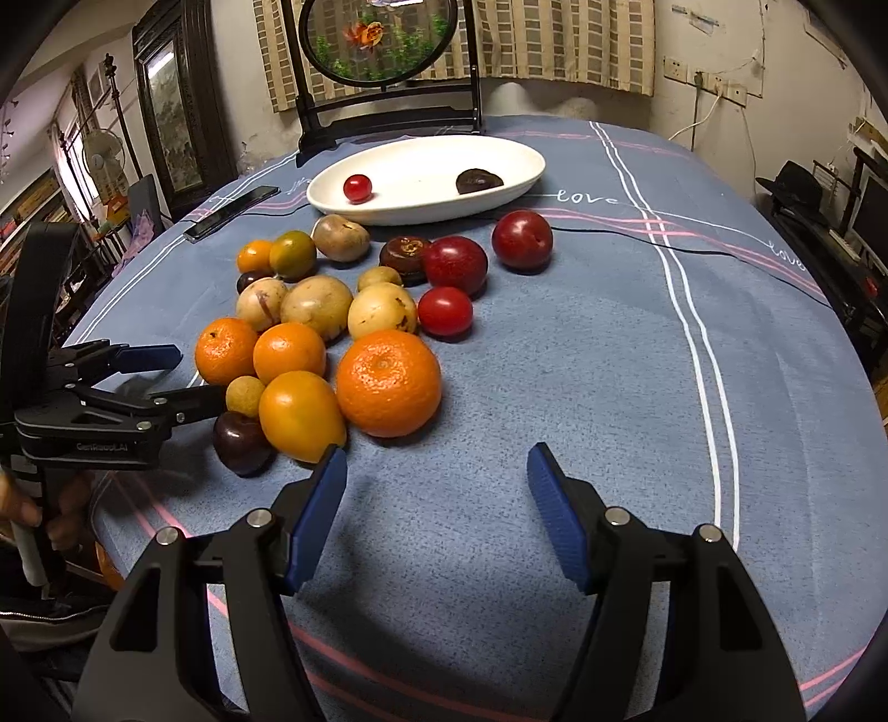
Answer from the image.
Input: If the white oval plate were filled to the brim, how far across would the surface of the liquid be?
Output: around 24.2 cm
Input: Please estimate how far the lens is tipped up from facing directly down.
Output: around 41°
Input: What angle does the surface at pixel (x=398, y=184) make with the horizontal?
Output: around 3°
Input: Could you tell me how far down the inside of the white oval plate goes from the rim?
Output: around 2.8 cm
